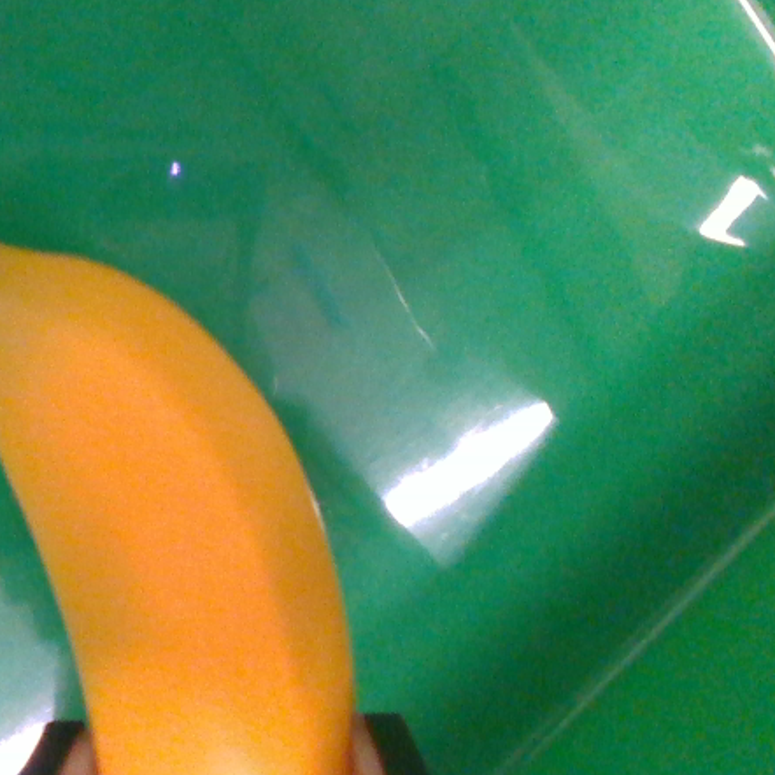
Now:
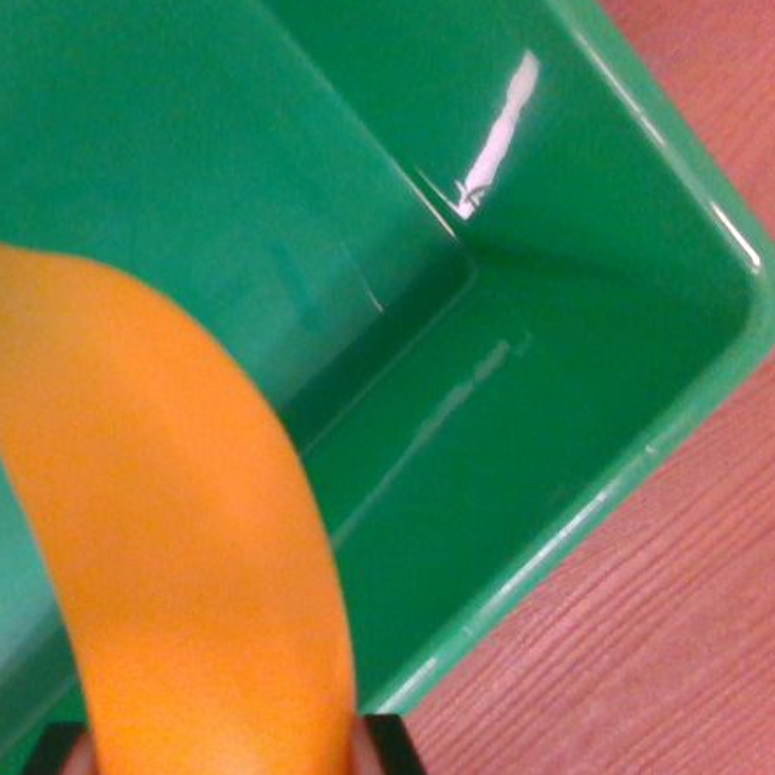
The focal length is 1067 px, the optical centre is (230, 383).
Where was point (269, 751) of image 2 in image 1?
moved
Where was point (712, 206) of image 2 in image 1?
out of view
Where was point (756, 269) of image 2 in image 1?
out of view
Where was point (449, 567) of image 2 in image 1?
out of view
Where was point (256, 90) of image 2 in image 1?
out of view
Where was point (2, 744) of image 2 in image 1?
out of view
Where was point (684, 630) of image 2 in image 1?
out of view
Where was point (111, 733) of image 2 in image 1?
moved
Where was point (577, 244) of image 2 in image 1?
out of view
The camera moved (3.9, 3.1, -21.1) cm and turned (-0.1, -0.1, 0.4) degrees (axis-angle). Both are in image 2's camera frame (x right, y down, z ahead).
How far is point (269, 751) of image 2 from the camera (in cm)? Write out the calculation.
In image 1: it moved, so can't triangulate
Depth ~ 12.3 cm
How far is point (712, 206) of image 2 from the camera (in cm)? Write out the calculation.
In image 1: out of view, so can't triangulate
Depth ~ 28.6 cm
